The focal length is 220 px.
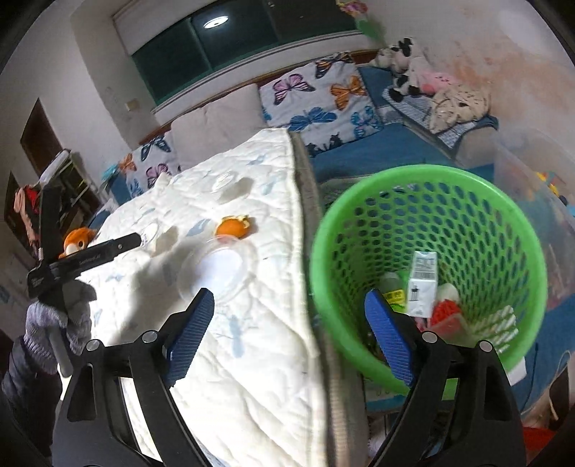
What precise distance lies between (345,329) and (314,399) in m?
0.062

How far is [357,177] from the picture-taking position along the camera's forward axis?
0.815 metres

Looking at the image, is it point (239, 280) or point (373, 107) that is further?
point (373, 107)

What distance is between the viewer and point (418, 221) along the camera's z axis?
0.300 m

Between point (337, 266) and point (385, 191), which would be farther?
point (385, 191)

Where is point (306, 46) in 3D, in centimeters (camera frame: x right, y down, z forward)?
(14.0, -153.1, 135.3)

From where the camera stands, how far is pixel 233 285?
0.232 m

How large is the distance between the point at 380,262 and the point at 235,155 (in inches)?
16.45

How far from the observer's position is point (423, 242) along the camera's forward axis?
1.066 ft

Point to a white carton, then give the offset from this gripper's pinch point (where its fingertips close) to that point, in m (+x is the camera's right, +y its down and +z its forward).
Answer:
(422, 278), offset (0.181, 0.028, 0.129)

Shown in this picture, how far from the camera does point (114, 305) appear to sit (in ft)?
0.940

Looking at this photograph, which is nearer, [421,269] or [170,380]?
[170,380]

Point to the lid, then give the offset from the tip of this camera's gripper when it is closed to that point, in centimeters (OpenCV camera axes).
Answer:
(219, 271), offset (-8.5, 1.1, 12.6)

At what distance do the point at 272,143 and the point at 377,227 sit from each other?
32.5 cm

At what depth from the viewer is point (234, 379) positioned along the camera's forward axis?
157 mm

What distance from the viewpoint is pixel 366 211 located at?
272 millimetres

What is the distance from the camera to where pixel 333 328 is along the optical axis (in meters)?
0.162

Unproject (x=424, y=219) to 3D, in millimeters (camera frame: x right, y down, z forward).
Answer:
(206, -19, 294)

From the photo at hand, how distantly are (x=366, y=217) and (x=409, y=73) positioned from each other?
3.363 feet

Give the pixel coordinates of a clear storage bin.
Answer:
(532, 180)

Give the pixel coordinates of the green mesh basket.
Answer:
(323, 252)
